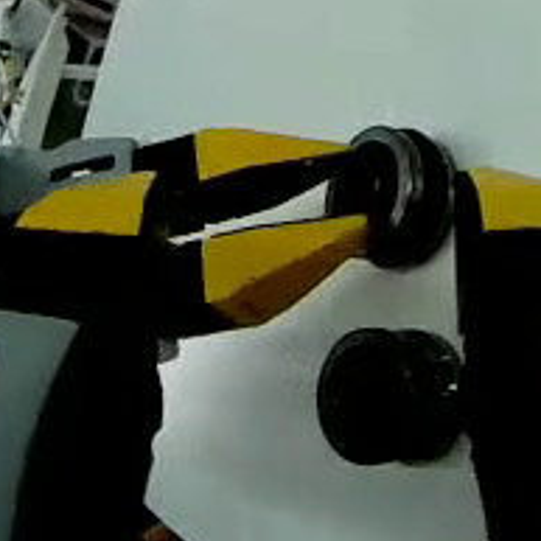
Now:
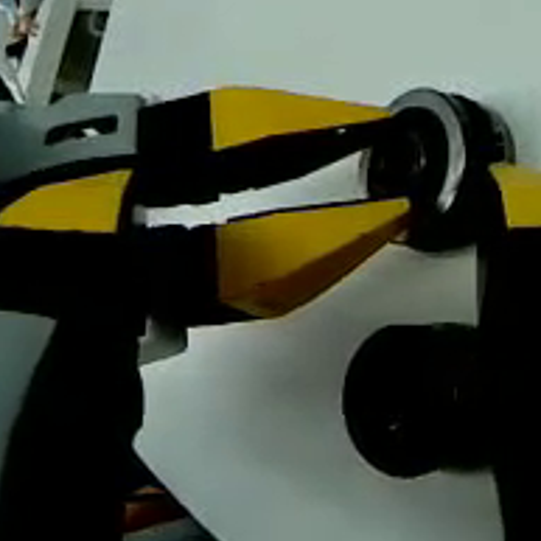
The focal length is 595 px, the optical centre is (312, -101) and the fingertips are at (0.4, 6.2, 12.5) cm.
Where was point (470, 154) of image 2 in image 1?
[419, 177]
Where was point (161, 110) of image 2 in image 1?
[152, 150]
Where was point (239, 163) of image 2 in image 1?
[221, 194]
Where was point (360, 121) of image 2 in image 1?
[325, 154]
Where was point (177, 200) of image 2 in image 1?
[168, 227]
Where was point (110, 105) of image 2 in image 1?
[107, 146]
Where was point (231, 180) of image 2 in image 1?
[214, 213]
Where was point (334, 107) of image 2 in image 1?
[303, 144]
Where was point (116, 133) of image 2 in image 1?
[113, 170]
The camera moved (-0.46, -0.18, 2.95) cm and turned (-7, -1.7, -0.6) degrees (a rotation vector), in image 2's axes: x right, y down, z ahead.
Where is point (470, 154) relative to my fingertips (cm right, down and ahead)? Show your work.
Match in image 1: (419, 177)
Lens distortion: too large to triangulate
Depth by eye ≈ 12.7 cm
Right of the camera ≈ 3.7 cm
Down from the camera ≈ 6.0 cm
From the fingertips = (right, down, depth) - fingertips = (3.7, 6.0, 12.7) - (0.4, 6.2, 12.5) = (3.3, -0.2, 0.2) cm
Between the fingers? maybe
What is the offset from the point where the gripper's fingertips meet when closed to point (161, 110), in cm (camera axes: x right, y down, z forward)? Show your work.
Match in image 1: (152, 150)
Lens distortion: too large to triangulate
Depth by eye ≈ 15.9 cm
Right of the camera ≈ -4.3 cm
Down from the camera ≈ 6.1 cm
From the fingertips = (right, down, depth) - fingertips = (-4.3, 6.1, 15.9) - (0.4, 6.2, 12.5) = (-4.7, -0.1, 3.4) cm
Between the fingers? no
